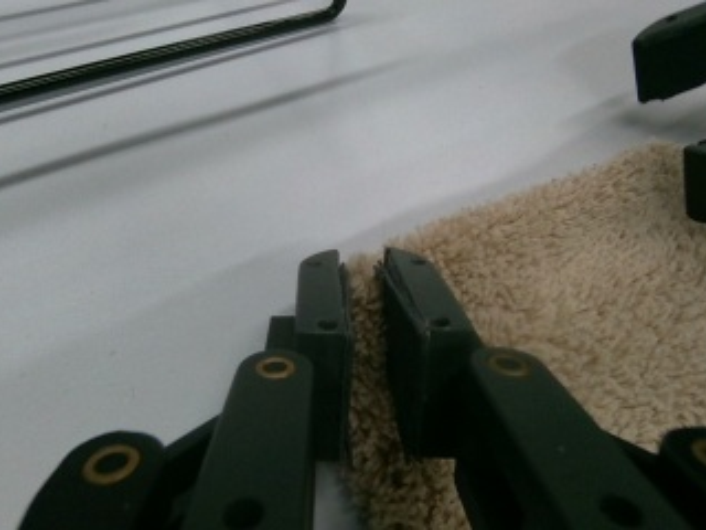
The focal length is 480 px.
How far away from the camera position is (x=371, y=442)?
8.1 centimetres

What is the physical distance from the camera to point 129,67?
0.429ft

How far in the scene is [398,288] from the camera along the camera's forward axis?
0.085m

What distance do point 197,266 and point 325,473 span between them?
0.054 meters

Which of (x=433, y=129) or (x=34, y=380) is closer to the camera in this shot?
(x=34, y=380)

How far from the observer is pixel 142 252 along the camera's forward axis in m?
0.107

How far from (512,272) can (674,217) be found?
5.0 cm

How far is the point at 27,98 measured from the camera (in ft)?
0.386

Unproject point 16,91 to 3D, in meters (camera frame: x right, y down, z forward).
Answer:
(-0.088, -0.046, 0.117)

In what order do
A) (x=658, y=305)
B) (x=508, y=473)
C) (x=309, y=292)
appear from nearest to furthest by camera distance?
(x=508, y=473)
(x=309, y=292)
(x=658, y=305)

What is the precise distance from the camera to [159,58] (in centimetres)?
13.5

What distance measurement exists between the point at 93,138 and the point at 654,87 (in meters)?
0.171

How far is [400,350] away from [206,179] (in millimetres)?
70

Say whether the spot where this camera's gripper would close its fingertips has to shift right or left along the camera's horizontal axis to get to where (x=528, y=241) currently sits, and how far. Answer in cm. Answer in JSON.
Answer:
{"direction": "right", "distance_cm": 3.7}

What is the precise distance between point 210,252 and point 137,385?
34 millimetres

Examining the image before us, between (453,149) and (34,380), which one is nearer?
(34,380)

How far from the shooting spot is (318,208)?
125mm

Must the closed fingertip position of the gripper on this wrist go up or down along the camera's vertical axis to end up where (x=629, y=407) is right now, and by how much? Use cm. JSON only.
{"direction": "down", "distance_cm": 2.0}

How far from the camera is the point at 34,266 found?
9.9 centimetres

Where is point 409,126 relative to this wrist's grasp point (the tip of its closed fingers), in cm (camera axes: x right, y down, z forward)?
(1.7, -4.8, 3.4)

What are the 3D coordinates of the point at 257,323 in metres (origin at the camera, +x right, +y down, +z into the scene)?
(-0.022, 0.013, 0.106)

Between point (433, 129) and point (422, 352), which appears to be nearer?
point (422, 352)

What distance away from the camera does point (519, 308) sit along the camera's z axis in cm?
9.8

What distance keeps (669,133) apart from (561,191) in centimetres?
9.2

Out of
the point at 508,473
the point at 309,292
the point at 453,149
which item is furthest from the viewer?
the point at 453,149

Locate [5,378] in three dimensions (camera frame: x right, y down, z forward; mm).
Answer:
(-68, 22, 88)

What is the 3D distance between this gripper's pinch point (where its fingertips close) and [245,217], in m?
0.033
